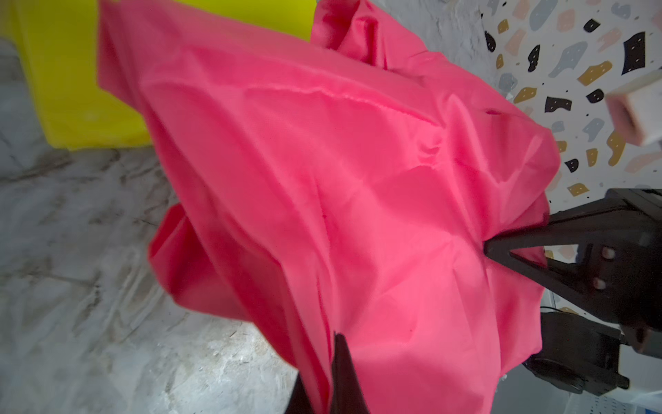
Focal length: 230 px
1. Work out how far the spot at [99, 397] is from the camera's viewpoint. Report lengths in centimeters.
16.1 centimeters
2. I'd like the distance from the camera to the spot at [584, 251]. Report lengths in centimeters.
15.7 centimeters
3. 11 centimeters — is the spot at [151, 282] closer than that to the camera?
no
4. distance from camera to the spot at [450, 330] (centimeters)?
15.2 centimeters
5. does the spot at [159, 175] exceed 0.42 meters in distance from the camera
no
